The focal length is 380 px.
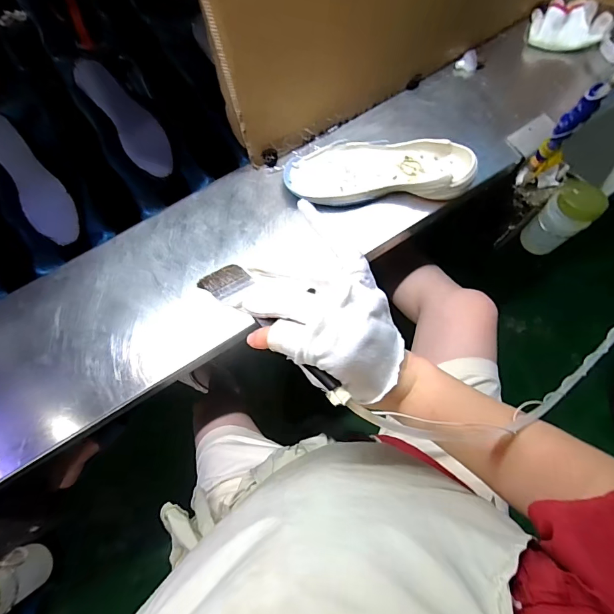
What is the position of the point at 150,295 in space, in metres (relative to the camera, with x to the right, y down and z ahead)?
(-0.230, -0.017, 0.556)

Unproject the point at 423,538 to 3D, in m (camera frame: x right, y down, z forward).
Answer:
(0.061, 0.122, 0.198)

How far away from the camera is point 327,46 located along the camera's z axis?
20.18 inches

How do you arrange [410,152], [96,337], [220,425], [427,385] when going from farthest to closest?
[220,425]
[410,152]
[96,337]
[427,385]

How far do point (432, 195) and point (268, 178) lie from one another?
26.1cm

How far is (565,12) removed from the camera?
665mm

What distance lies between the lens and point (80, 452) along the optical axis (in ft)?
3.326

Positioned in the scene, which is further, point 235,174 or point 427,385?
point 235,174

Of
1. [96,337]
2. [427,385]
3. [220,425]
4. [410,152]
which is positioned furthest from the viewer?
[220,425]

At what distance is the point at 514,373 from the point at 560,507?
1.262 m

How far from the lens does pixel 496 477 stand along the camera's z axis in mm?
293

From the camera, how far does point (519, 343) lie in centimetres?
134.7

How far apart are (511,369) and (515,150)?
97.6 centimetres

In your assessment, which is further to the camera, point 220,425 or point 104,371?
point 220,425

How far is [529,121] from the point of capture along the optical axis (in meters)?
0.636

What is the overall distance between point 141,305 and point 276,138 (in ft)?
1.065

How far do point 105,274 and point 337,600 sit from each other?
542 millimetres

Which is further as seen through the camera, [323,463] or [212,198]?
[212,198]

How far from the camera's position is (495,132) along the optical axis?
639 millimetres

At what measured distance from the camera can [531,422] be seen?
0.294m

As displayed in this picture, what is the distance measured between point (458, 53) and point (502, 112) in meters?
0.135

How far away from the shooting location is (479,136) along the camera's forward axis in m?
0.639

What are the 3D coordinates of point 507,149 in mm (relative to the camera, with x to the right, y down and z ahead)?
(333, -262, 628)
